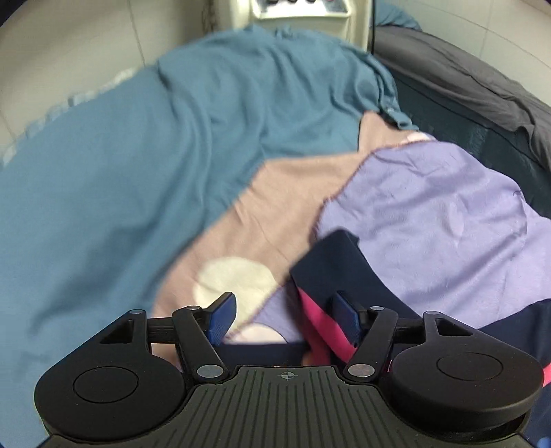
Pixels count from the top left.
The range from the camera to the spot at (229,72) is 28.8 cm.
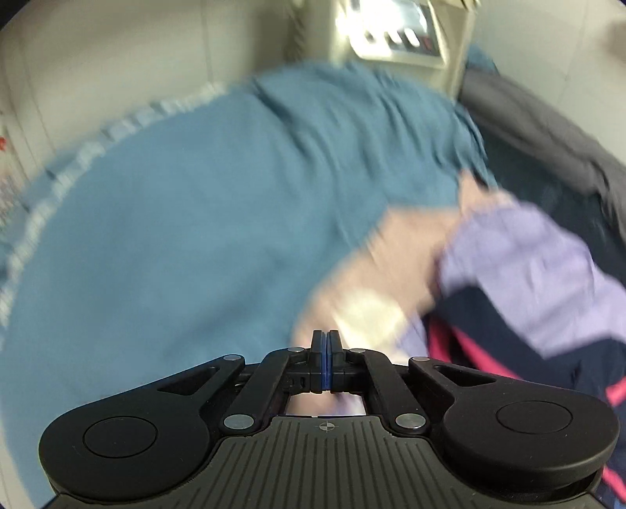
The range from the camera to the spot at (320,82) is 41.9 cm.
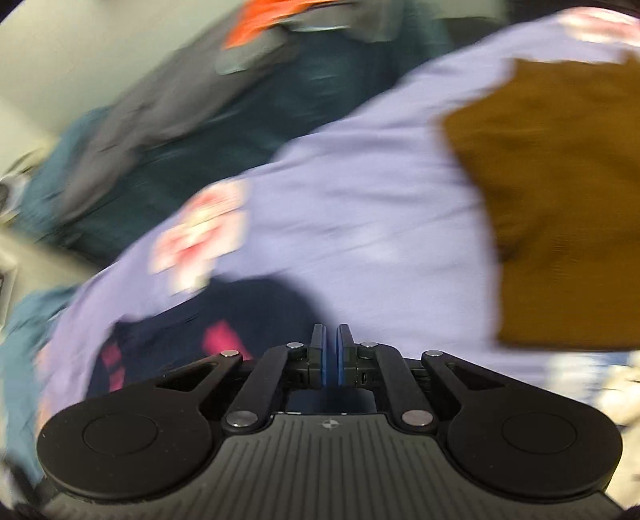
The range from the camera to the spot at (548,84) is 17.2 cm.
